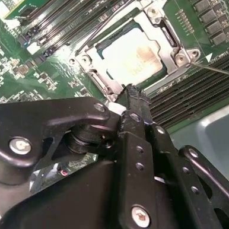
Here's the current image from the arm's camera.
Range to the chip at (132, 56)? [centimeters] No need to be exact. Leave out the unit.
20
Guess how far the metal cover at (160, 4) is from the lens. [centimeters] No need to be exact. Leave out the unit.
18
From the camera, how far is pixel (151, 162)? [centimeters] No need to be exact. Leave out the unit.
9
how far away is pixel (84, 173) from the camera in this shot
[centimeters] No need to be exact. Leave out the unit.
8
